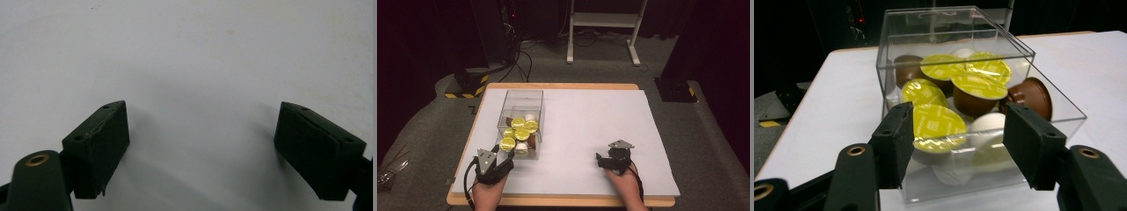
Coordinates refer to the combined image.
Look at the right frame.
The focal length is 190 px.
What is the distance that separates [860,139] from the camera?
0.958ft

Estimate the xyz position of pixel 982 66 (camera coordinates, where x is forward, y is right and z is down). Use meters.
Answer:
(0.278, 0.060, -0.057)

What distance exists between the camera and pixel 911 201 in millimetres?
230

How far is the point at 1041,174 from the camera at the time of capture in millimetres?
78

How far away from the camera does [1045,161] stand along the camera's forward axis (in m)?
0.076

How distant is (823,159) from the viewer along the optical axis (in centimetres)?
25.3

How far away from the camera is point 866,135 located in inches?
11.93

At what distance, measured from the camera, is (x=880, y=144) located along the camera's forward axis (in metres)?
0.075

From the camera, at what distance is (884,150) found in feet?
0.248

